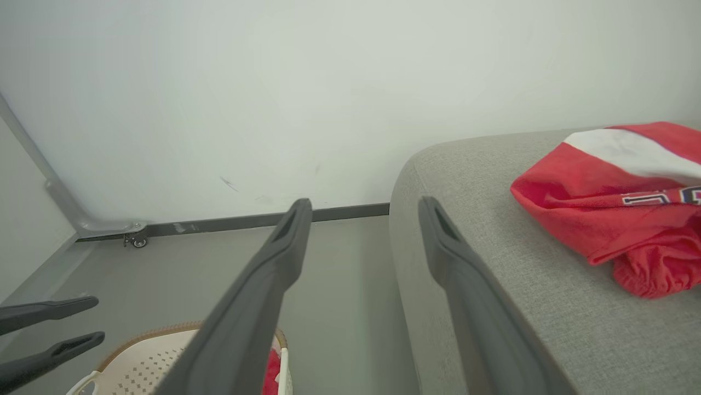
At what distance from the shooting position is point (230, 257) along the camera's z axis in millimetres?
784

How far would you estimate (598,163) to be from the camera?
211 millimetres

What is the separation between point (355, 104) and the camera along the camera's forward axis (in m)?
0.654

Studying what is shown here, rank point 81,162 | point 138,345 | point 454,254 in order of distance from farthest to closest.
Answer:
point 81,162
point 138,345
point 454,254

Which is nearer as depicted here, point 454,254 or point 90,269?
point 454,254

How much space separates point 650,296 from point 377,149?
2.001 feet

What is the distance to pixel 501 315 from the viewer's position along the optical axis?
6.5cm

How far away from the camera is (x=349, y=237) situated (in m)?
0.819

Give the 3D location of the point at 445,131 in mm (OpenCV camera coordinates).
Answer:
(238, -223, 699)

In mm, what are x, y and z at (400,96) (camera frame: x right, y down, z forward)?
(112, -288, 645)

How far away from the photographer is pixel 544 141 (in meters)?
0.403

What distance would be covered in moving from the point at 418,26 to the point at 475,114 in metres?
0.249

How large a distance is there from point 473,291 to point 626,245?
19.5 centimetres

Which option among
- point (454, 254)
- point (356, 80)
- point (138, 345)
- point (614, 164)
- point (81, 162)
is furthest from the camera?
point (81, 162)

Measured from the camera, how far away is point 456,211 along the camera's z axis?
1.071 feet

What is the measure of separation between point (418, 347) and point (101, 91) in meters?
0.871

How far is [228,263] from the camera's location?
764 mm

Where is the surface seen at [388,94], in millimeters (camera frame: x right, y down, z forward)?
(82, -292, 640)

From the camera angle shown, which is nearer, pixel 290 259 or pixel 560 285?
pixel 290 259

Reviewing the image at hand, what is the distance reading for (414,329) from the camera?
360 mm

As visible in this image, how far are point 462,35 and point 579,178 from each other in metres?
0.499

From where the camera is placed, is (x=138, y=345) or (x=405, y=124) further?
(x=405, y=124)

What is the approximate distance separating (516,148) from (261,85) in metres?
0.546
